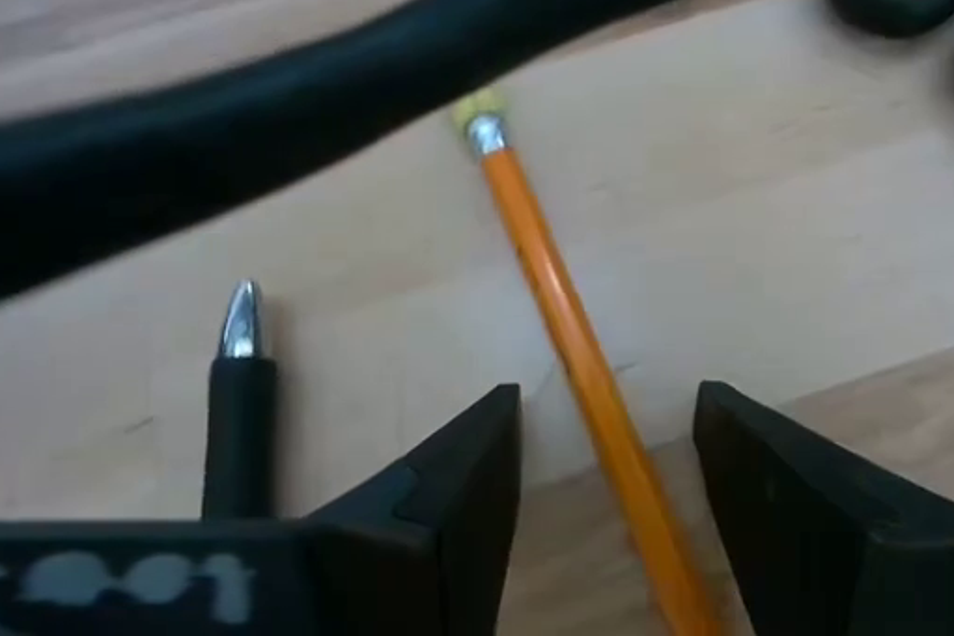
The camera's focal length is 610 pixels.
How far should you strafe to line up with the orange pencil at (x=658, y=534) in cm? 0.7 centimeters right.
What up/down adjustment of the end effector, in its own frame, centers it on the orange pencil at (x=658, y=534) in cm? 1.8 centimeters down.
